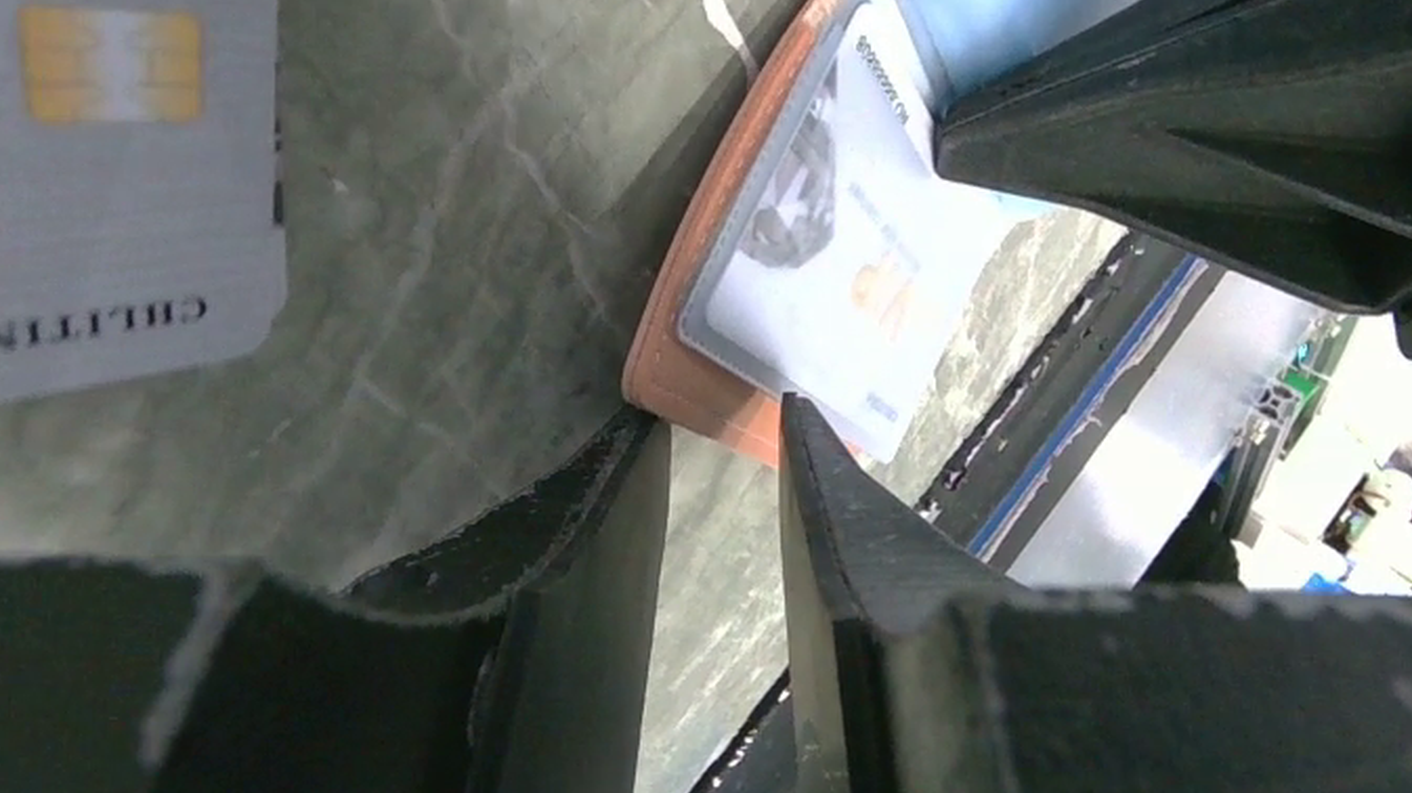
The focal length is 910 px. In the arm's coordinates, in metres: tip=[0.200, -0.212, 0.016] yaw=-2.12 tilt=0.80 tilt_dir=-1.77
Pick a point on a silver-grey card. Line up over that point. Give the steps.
Silver-grey card: at (63, 72)
Spot straight below the gripper: (724, 413)
Offset right in the picture ≈ -0.065 m
Offset up in the picture ≈ 0.079 m
Picture right, in the arm's axes = (cos(yaw), sin(yaw)) = (cos(-2.12), sin(-2.12)) = (-0.522, -0.853)
Picture up, in the arm's axes = (-sin(yaw), cos(yaw)) = (0.853, -0.522)
Move = offset right × picture right + offset up × picture up = -0.065 × (-0.522, -0.853) + 0.079 × (0.853, -0.522) = (0.101, 0.014) m
Target = tip + move = (0.200, -0.212) + (0.101, 0.014) = (0.301, -0.198) m
Distance to move = √(0.101² + 0.014²) = 0.102 m
Lined up before the move (within 0.02 m)? 0.102 ≥ 0.02, so no
